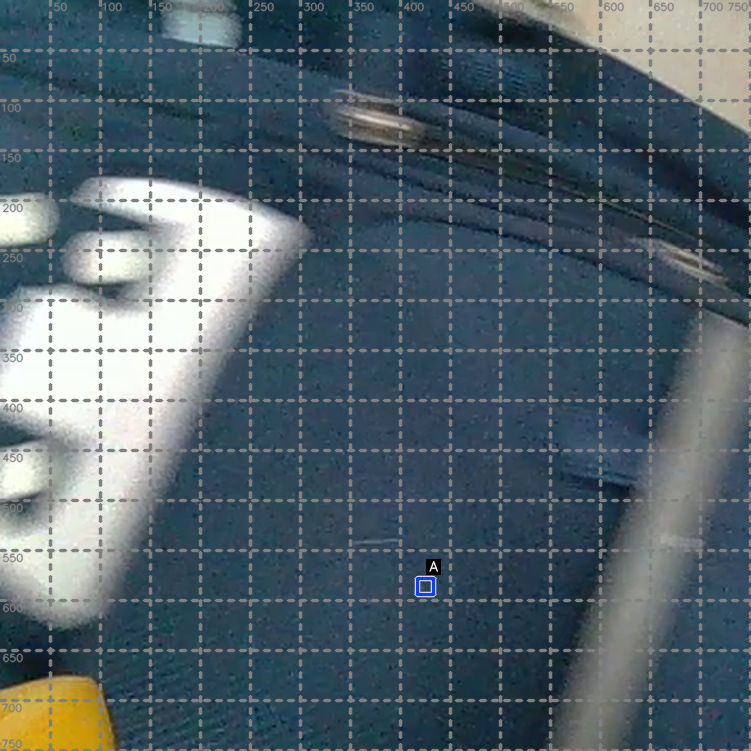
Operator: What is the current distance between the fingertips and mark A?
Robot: 7.7 cm.
